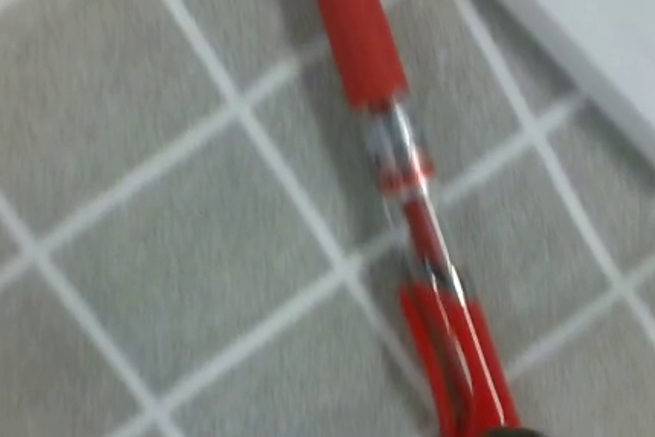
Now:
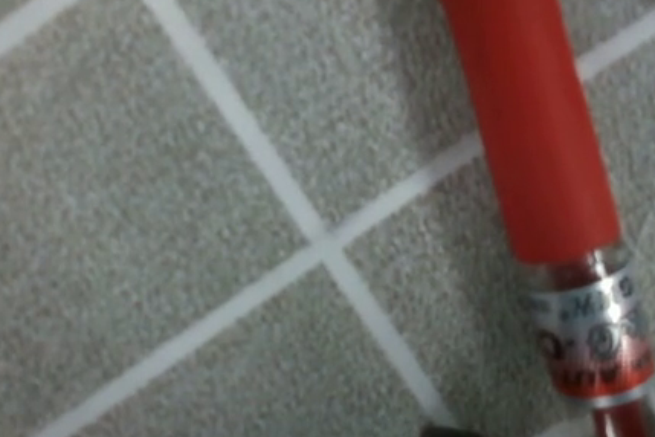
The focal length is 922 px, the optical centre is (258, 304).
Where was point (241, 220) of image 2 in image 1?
[187, 86]
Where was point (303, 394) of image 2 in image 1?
[228, 203]
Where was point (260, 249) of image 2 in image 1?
[199, 105]
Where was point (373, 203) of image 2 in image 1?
[266, 77]
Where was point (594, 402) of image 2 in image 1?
[401, 197]
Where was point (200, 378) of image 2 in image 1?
[163, 191]
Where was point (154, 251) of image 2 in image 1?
[135, 104]
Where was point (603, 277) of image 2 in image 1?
[403, 116]
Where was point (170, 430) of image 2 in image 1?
[144, 225]
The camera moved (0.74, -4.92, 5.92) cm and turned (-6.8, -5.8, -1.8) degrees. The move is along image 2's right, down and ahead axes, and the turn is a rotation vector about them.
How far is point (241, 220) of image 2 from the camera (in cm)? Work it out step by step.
Match in image 1: (187, 86)
Lens distortion: small
Without the rotation = (187, 86) rotated by (6.8, 5.8, 1.8) degrees = (289, -34)
Parallax in y = -34 - 220 = -254 px
Pixels from centre = -34 - 304 = -338 px
Depth = (focal length · move down - pixels from centre · move ahead) / parallax = (922 · (-4.92) - (-338) · 5.92) / (-254) = (-4536.24 - (-2000.96)) / (-254) = -2535.28 / (-254) = 10.0 cm
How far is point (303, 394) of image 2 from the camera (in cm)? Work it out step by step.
Match in image 1: (228, 203)
Lens distortion: small
Without the rotation = (228, 203) rotated by (6.8, 5.8, 1.8) degrees = (327, 90)
Parallax in y = 90 - 394 = -304 px
Pixels from centre = 90 - 304 = -214 px
Depth = (focal length · move down - pixels from centre · move ahead) / parallax = (922 · (-4.92) - (-214) · 5.92) / (-304) = (-4536.24 - (-1266.88)) / (-304) = -3269.36 / (-304) = 10.8 cm
